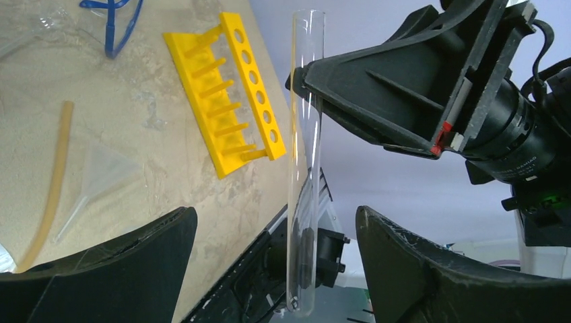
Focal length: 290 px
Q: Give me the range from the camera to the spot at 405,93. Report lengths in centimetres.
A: Roughly 15.9 cm.
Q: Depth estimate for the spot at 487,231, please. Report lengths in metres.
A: Roughly 0.627 m.
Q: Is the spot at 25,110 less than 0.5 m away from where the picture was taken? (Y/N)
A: Y
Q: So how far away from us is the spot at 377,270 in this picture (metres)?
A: 0.112 m, roughly.
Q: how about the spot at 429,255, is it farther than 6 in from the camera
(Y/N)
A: N
